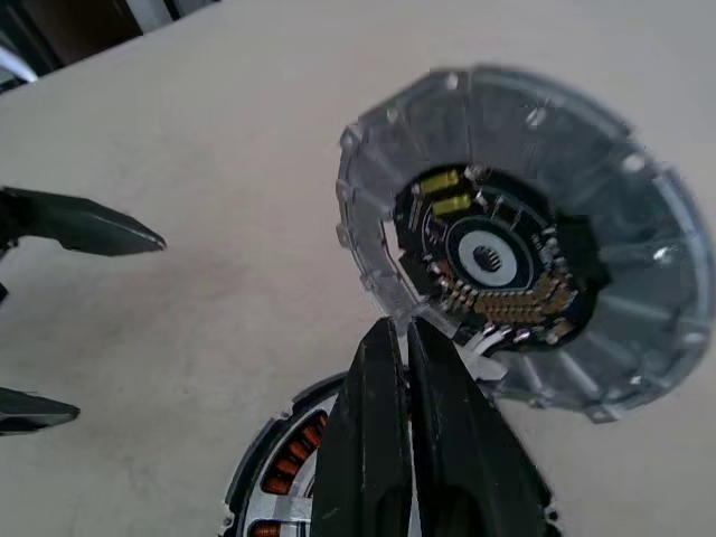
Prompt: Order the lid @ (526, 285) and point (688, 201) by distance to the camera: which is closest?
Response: point (688, 201)

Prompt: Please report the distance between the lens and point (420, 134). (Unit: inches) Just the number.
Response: 3.8

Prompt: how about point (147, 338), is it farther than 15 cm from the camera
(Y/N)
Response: Y.

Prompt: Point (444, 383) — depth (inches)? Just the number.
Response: 3.0

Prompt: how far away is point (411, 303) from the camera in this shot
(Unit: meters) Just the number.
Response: 0.129

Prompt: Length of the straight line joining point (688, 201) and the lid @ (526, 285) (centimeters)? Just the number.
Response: 4.0

